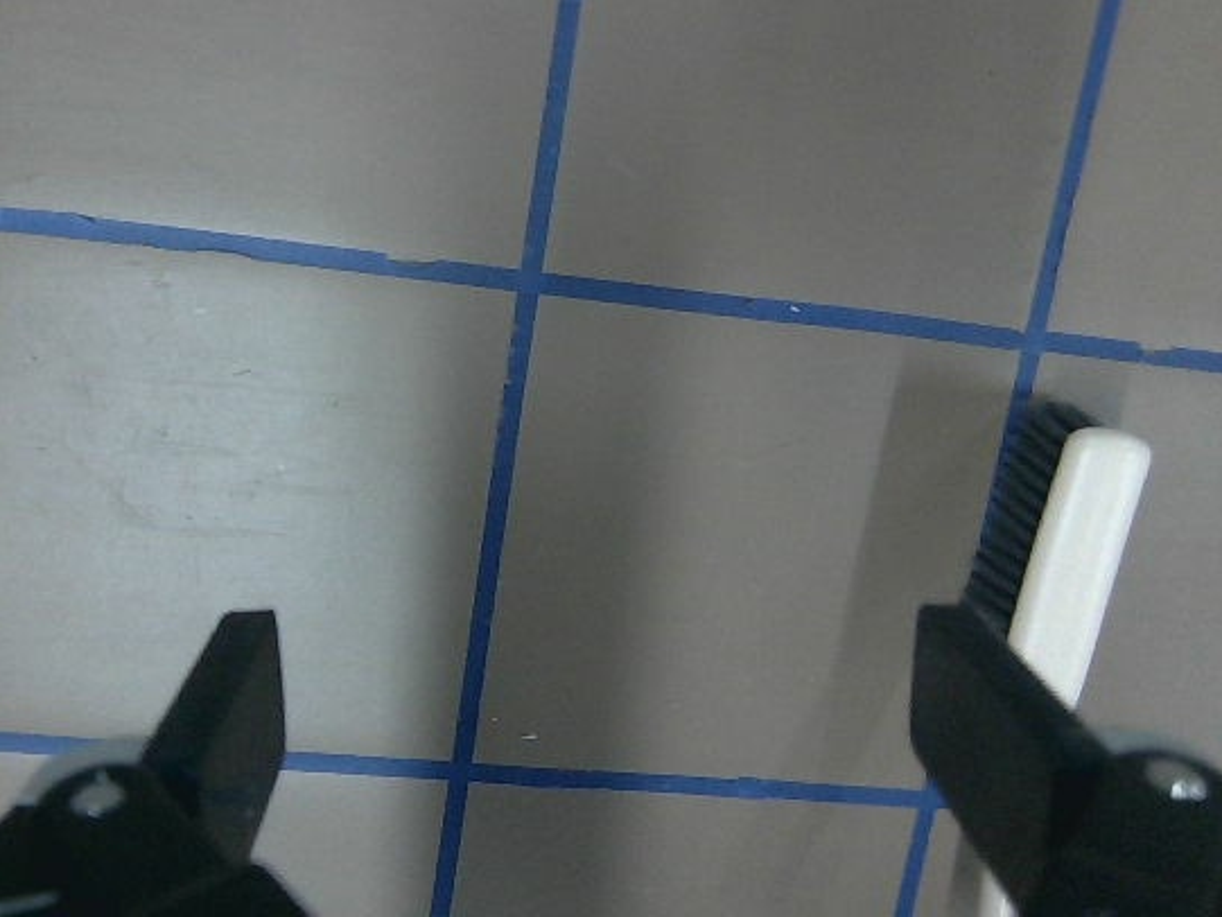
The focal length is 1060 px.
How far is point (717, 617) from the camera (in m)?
0.51
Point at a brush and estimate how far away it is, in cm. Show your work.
Location: (1074, 475)
Endpoints: (984, 530), (1116, 569)
Apparent size = √((1116 - 984)² + (569 - 530)²) = 138 px
Real size ≈ 6.2 cm
Distance = focal length · real size / apparent size = 1060 · 6.2 / 138 = 47.6 cm
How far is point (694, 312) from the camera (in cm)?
47.7
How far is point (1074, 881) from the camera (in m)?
0.10
